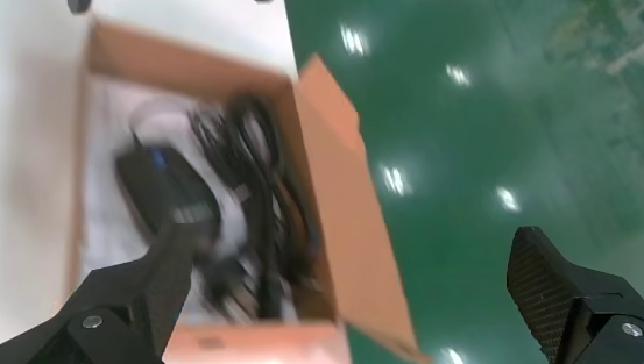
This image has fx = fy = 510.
How much distance separates the camera from the surface at x=469, y=93? (in cm) Use a full sentence. Answer: From the viewpoint of this photo, the surface at x=469, y=93 is 230.7 centimetres away.
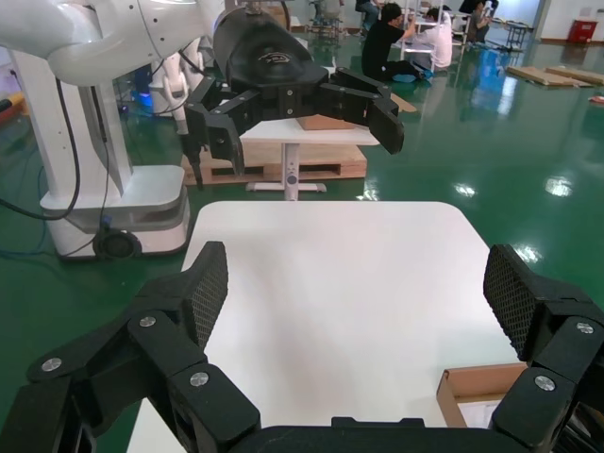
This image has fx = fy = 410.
How much distance separates the camera from the surface at x=20, y=270? (in cm) Use a full sentence. Answer: From the viewpoint of this photo, the surface at x=20, y=270 is 198.6 centimetres away.
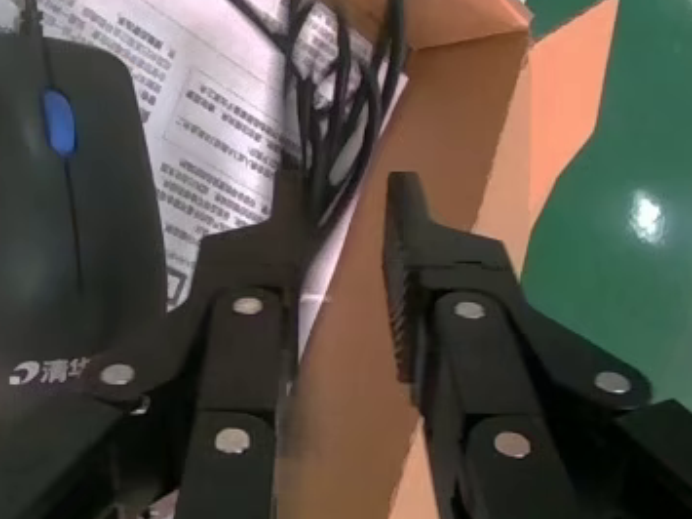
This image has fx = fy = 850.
How much distance separates the camera from the surface at x=449, y=118? (in cm) Use a full sentence. Answer: From the viewpoint of this photo, the surface at x=449, y=118 is 27.9 centimetres away.
